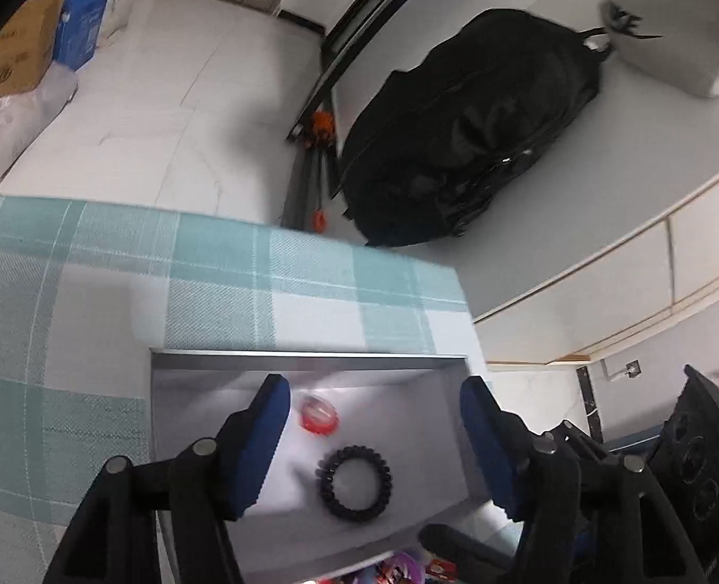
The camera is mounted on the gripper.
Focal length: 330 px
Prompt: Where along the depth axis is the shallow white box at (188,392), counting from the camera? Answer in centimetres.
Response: Approximately 15.3cm

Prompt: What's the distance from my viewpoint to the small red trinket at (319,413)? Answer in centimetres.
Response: Approximately 18.5cm

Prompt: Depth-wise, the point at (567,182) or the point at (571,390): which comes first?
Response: The point at (567,182)

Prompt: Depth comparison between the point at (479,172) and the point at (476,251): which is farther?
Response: The point at (476,251)

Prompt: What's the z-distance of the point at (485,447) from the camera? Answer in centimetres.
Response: Approximately 8.3cm

